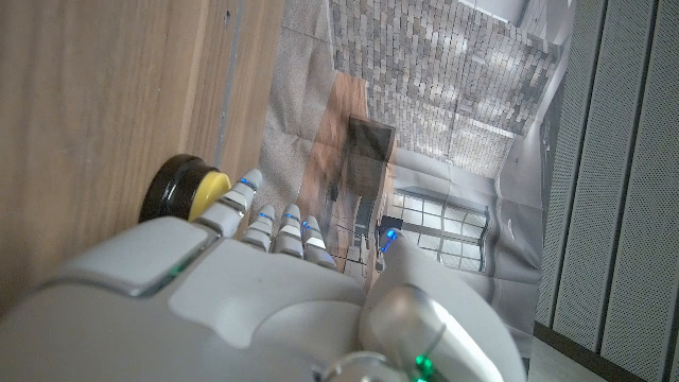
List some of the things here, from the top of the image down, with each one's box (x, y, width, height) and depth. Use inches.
- gray perforated panel: [553, 0, 101, 351], 43.7 in
- gray perforated panel: [536, 0, 69, 326], 48.7 in
- black and yellow button: [139, 154, 92, 69], 6.3 in

